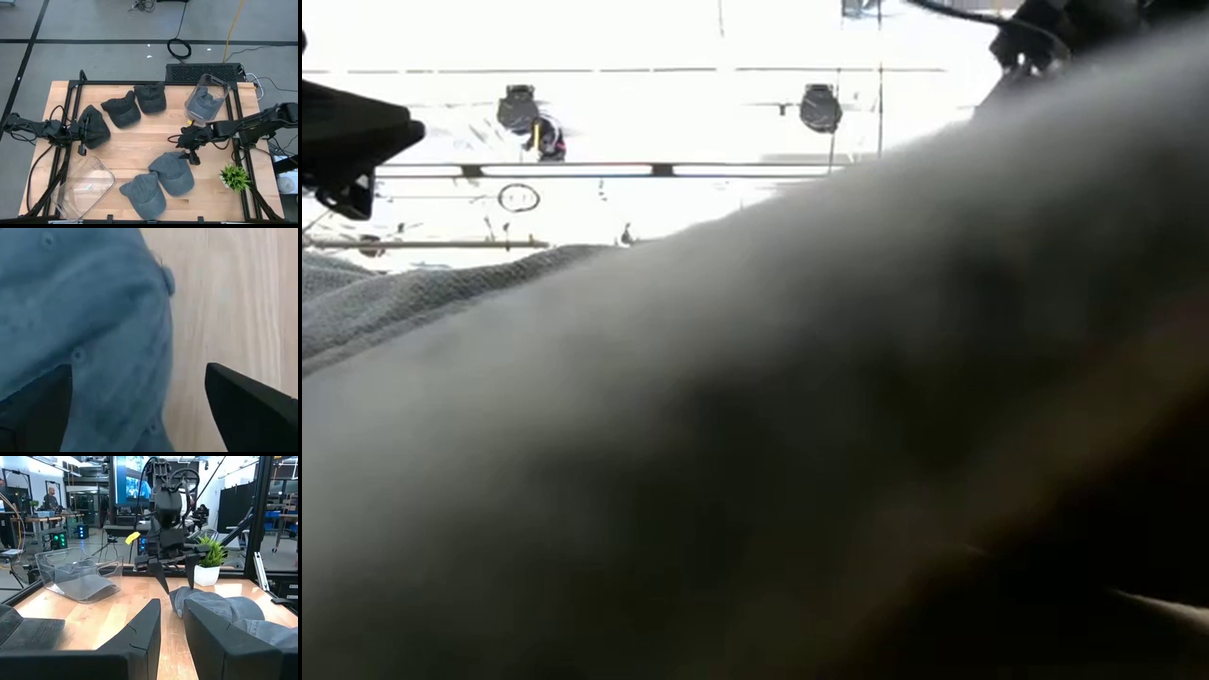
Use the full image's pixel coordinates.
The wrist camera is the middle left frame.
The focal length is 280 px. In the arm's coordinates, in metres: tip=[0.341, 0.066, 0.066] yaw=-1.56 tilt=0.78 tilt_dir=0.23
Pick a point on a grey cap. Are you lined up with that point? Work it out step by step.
Grey cap: at (49, 317)
Spot straight below the gripper: (142, 386)
Gap right in the image ≈ -0.040 m
Gap up in the image ≈ 0.029 m
Image right, in the arm's axes = (cos(yaw), sin(yaw)) = (cos(-1.56), sin(-1.56)) = (0.011, -1.000)
Image up, in the arm's axes = (-sin(yaw), cos(yaw)) = (1.000, 0.011)
Move = gap right · image right + gap up · image up = -0.040 · (0.011, -1.000) + 0.029 · (1.000, 0.011) = (0.029, 0.040) m
Target = tip + move = (0.341, 0.066) + (0.029, 0.040) = (0.370, 0.106) m
Length of the move = √(0.029² + 0.040²) = 0.049 m
Lined up (within 0.02 m)? 0.049 ≥ 0.02, so no
